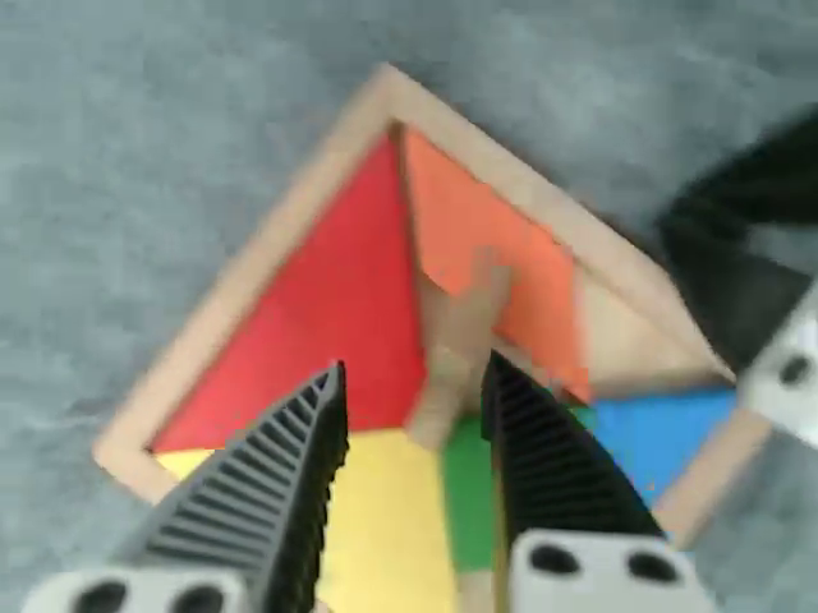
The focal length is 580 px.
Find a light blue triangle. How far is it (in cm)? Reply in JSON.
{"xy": [652, 434], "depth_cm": 13.7}
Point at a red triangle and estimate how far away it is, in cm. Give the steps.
Pixel: (341, 300)
Endpoints: (266, 291), (413, 399)
Size in pixels = √((413 − 266)² + (399 − 291)²) = 182 px
Actual size ≈ 4.6 cm
Distance = focal length × actual size / size in pixels = 580 × 4.6 / 182 = 14.7 cm
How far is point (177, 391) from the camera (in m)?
0.147
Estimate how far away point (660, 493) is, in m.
0.136
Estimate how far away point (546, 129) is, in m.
0.147
